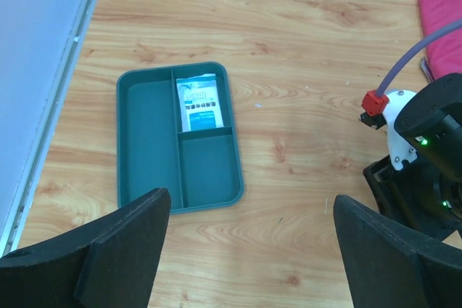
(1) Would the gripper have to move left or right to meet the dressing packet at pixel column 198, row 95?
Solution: Easy: left.
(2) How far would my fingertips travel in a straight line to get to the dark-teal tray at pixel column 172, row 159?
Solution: 11.9 in, roughly.
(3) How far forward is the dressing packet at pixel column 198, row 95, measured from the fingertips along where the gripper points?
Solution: Something like 11.4 in.
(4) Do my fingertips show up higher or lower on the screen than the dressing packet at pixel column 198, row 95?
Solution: In the camera image, the fingertips appear lower than the dressing packet at pixel column 198, row 95.
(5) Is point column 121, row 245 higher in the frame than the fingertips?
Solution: No.
